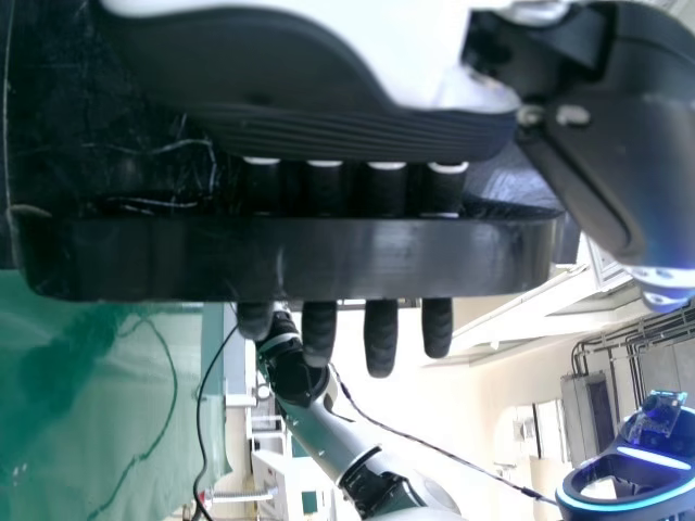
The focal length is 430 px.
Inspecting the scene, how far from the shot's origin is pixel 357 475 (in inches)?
13.10

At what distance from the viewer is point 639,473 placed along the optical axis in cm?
21.1

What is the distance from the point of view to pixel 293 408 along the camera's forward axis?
16.09 inches

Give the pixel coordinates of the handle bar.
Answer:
[283, 259]

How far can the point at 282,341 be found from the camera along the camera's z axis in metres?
0.477

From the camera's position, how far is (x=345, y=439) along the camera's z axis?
1.189 feet

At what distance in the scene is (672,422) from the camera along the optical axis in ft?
0.662

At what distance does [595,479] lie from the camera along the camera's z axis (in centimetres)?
22.6

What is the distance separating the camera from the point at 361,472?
33.4 centimetres
